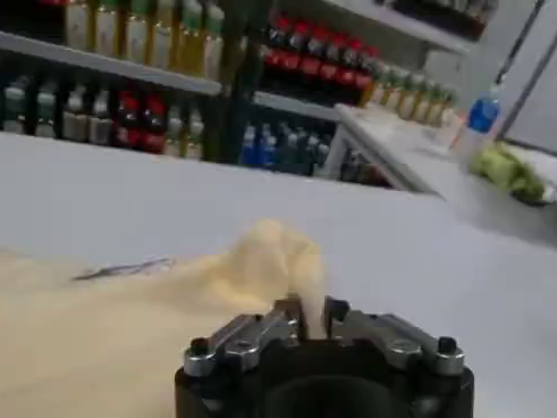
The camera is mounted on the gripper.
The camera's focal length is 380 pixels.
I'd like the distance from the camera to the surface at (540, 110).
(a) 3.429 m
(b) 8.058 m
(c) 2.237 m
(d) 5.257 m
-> c
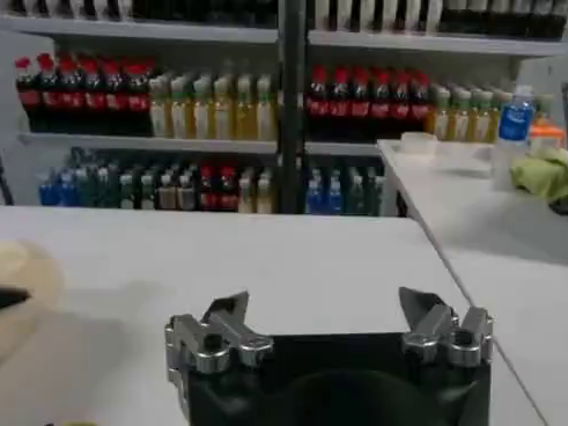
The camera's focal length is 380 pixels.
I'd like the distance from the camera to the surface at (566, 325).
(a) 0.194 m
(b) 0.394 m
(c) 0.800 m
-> b
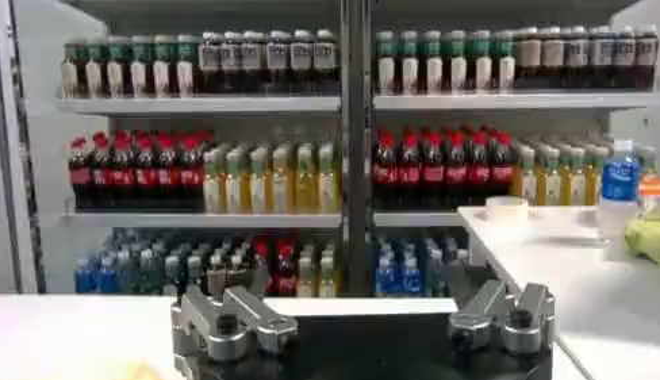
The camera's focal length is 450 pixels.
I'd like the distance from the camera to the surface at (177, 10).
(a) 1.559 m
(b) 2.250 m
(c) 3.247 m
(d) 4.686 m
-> a
